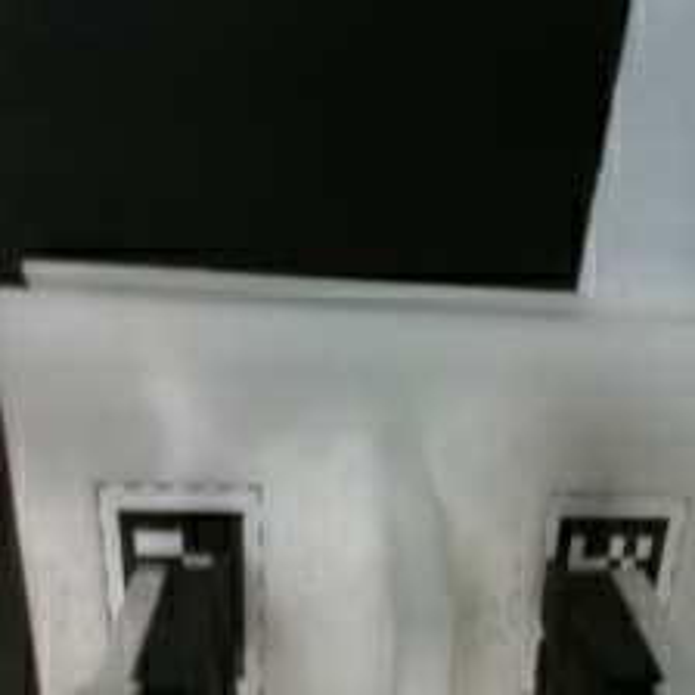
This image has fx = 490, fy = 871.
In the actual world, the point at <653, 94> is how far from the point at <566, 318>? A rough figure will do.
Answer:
Around 0.03 m.
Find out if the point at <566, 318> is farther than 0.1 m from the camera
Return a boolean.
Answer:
False
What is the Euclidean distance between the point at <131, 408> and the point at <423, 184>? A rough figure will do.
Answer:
~0.05 m
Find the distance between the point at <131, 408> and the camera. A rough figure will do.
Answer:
0.07 m from the camera.
